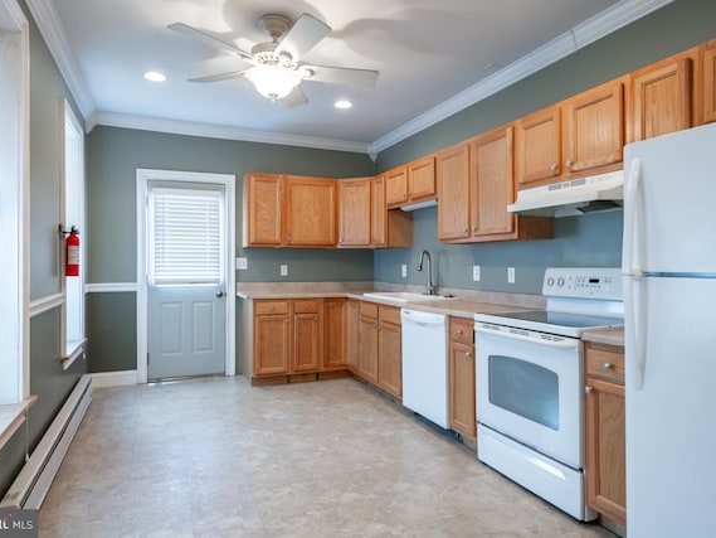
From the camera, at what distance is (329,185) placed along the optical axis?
506 cm

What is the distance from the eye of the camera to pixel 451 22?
282 cm

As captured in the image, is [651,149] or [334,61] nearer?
[651,149]

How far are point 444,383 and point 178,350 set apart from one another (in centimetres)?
297

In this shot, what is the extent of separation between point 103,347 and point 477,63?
4.20m

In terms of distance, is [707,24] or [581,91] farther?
[581,91]

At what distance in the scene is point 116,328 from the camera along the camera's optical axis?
4.59 metres

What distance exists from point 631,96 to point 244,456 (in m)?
2.91

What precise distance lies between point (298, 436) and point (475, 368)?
51.7 inches

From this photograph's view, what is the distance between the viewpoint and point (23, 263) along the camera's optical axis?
217 cm

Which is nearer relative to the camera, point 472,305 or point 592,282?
point 592,282

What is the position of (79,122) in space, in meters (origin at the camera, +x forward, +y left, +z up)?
(3.99, 2.39, 1.25)

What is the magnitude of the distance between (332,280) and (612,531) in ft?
12.5

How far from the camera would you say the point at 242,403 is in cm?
402

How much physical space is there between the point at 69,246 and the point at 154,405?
1554 millimetres

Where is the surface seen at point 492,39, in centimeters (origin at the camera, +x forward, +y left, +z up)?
(303, -87, 148)

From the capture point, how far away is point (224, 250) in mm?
4998

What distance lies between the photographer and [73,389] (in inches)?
140

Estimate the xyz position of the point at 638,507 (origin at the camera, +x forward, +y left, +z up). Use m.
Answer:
(1.78, -1.06, -0.90)

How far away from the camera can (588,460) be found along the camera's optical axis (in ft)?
6.95

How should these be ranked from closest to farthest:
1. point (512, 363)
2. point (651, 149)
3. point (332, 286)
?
point (651, 149) → point (512, 363) → point (332, 286)

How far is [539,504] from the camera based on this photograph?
235 centimetres

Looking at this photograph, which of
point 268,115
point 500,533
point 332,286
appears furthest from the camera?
point 332,286
